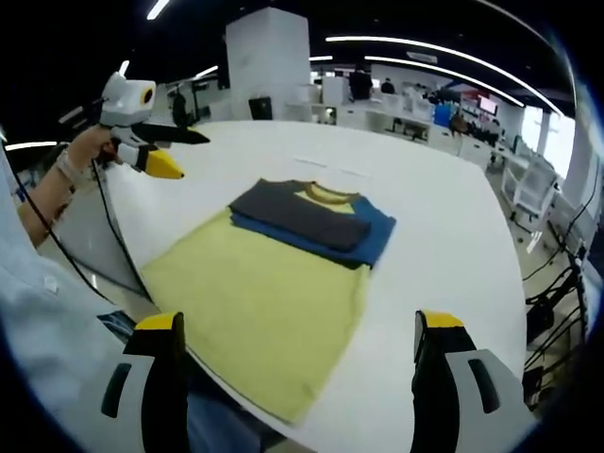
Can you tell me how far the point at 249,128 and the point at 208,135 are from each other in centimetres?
31.1

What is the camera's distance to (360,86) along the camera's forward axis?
3429mm

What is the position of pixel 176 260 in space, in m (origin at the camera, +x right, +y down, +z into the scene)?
(-0.233, 0.062, 0.326)

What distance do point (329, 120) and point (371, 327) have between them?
3.00m

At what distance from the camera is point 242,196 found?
0.46 m

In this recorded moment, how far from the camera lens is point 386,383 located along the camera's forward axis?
16.0 centimetres

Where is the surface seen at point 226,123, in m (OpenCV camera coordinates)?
(-0.644, -0.932, 1.540)

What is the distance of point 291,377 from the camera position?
0.18m

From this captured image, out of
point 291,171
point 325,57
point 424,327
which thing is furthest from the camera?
point 325,57

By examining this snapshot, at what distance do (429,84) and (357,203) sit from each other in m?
6.18

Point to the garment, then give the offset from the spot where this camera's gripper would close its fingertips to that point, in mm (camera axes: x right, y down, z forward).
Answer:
(268, 284), offset (-56, 29, 158)

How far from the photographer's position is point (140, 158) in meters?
0.16

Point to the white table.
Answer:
(444, 237)

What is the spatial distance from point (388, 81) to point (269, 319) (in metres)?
6.51

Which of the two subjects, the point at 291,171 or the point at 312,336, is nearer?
the point at 312,336

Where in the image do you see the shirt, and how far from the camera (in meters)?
(284, 268), 0.308 meters

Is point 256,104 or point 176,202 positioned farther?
point 256,104

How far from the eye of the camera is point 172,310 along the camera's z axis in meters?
0.24

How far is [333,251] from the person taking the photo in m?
0.33

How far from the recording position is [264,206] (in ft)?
1.42
